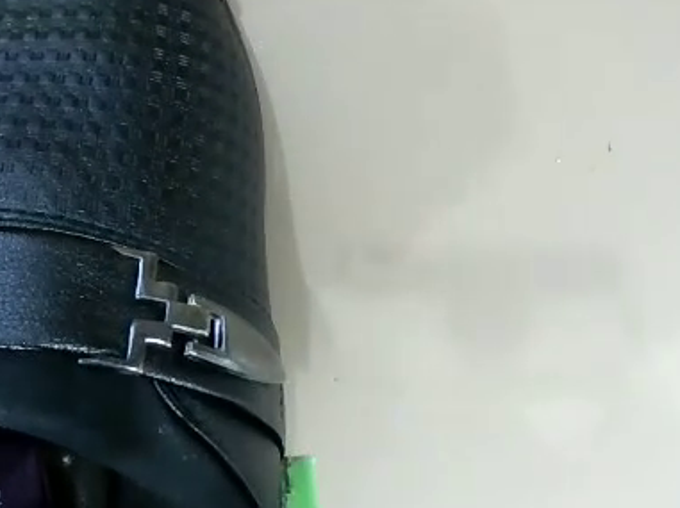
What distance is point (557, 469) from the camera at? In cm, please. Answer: 19.5 centimetres
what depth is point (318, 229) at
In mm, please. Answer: 182 millimetres
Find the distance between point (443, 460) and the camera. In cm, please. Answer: 19.5 centimetres
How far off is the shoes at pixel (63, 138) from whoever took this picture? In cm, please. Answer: 10.0 centimetres
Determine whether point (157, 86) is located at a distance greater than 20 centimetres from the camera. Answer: Nope
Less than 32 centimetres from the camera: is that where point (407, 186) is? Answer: Yep
